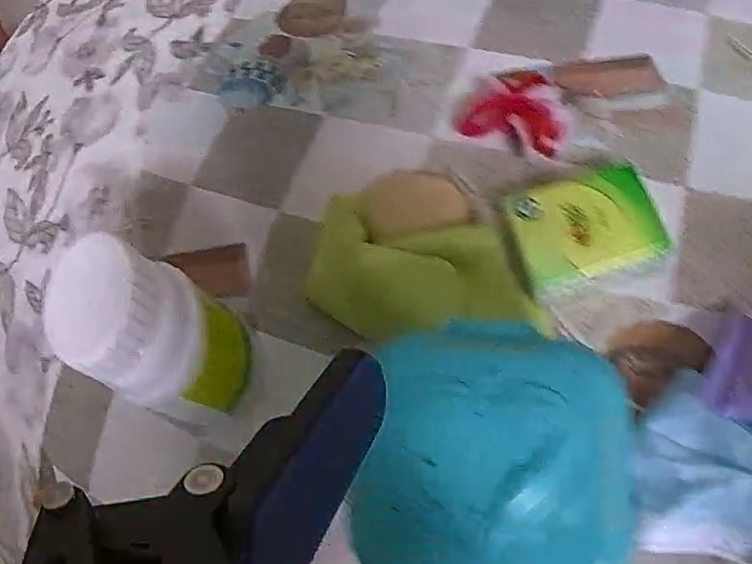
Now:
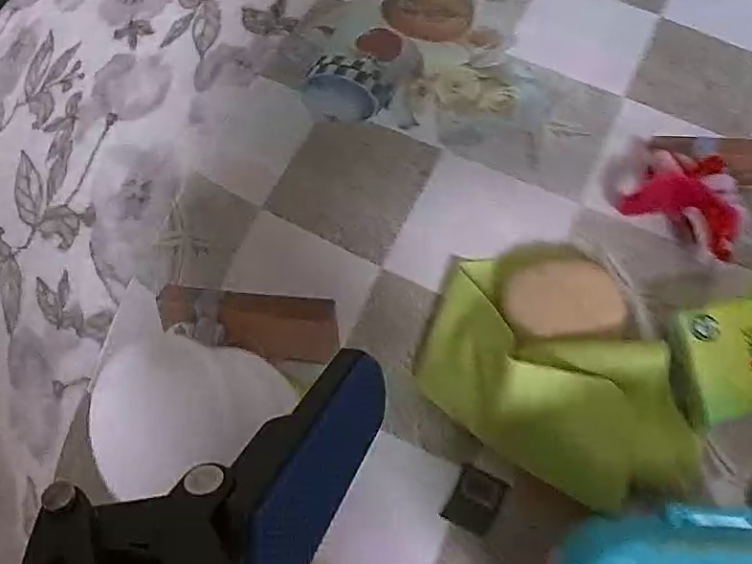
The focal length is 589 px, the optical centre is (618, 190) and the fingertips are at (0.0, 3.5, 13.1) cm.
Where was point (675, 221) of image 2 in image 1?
[506, 132]
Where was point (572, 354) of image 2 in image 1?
[410, 242]
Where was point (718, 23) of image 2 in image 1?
out of view
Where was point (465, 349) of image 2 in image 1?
[339, 260]
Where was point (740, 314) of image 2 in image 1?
[559, 194]
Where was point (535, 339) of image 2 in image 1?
[383, 236]
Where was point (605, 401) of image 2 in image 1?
[439, 276]
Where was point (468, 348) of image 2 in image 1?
[341, 258]
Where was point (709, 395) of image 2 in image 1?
[534, 264]
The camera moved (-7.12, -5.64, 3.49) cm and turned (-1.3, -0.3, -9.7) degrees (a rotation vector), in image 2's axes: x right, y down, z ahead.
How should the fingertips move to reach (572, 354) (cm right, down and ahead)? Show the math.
Match in image 1: (410, 242)
Lens distortion: small
With the camera's turn undone = (410, 242) rotated by (1.3, 0.3, 9.7) degrees = (409, 193)
Shift in x = 409 − 572 = -163 px
Pixels from centre = 409 − 618 = -209 px
Depth = (focal length × move right − pixels from centre × move ahead) ÷ shift = (589 × (-7.12) − (-209) × 3.49) ÷ (-163) = (-4193.68 − (-729.41)) ÷ (-163) = -3464.27 ÷ (-163) = 21.3 cm
Right of the camera ≈ -1.7 cm
Down from the camera ≈ 6.1 cm
From the fingertips = (right, down, depth) − fingertips = (-1.7, 6.1, 21.3) − (0.0, 3.5, 13.1) = (-1.7, 2.6, 8.2) cm
Between the fingers? no
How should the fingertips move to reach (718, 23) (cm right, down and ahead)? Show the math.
Match in image 1: out of view, so can't triangulate
Estimated depth ≈ 32.0 cm
Right of the camera ≈ 5.7 cm
Down from the camera ≈ -9.5 cm
From the fingertips = (right, down, depth) − fingertips = (5.7, -9.5, 32.0) − (0.0, 3.5, 13.1) = (5.7, -13.0, 18.9) cm
Between the fingers? no
